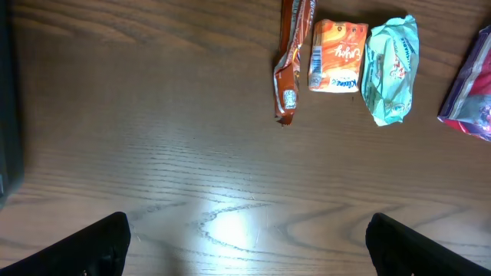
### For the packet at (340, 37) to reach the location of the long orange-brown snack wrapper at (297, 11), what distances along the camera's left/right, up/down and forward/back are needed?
left 4.7 cm, up 2.2 cm, back 1.0 cm

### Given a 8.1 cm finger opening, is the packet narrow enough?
yes

